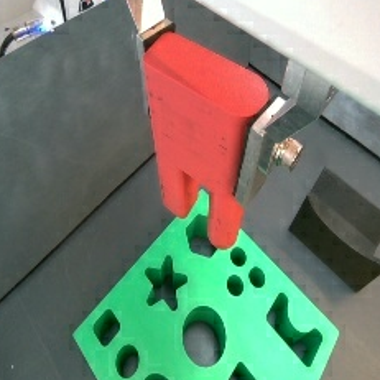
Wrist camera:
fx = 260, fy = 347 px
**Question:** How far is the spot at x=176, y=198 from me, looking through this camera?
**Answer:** 0.194 metres

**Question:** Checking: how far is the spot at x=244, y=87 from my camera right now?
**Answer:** 0.122 metres

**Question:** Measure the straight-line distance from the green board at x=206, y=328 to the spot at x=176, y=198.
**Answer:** 0.213 metres

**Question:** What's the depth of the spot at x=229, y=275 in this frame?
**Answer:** 0.340 metres

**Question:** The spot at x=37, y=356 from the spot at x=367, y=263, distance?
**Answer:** 0.451 metres

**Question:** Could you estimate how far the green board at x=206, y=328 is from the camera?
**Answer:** 0.352 metres

